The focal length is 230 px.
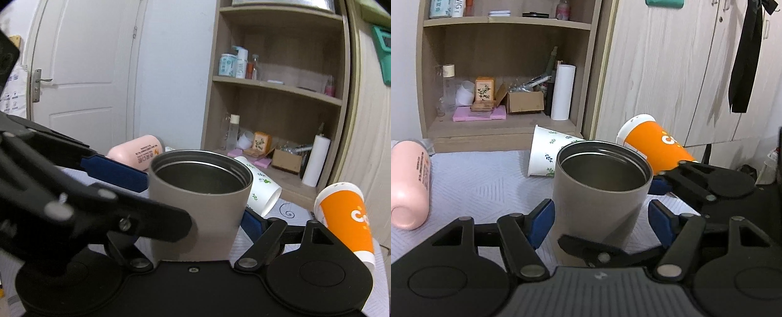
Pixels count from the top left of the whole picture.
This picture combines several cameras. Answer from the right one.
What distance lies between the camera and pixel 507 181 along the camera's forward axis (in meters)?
0.303

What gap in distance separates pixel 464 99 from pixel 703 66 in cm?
83.8

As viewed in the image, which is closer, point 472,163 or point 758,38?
point 472,163

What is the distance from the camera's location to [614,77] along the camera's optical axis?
60.9 centimetres

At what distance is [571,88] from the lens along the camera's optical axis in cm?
71.2

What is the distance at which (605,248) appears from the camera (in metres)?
0.139

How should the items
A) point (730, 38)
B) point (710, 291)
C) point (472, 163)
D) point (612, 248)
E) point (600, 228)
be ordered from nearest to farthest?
point (710, 291)
point (612, 248)
point (600, 228)
point (472, 163)
point (730, 38)

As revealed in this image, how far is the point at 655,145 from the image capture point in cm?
33.9

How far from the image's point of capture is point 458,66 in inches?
28.43

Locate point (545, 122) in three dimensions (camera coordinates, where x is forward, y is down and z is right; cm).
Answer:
(72.8, -11.5, -13.3)

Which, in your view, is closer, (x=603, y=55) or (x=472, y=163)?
(x=472, y=163)

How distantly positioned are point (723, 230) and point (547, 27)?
89.1cm

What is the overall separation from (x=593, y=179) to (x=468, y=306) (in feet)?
0.559

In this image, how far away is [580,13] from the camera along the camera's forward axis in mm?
641

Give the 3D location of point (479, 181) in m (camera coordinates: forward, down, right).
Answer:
(0.291, 0.032, -0.146)

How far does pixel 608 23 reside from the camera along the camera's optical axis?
0.534 metres

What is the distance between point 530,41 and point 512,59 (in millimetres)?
95
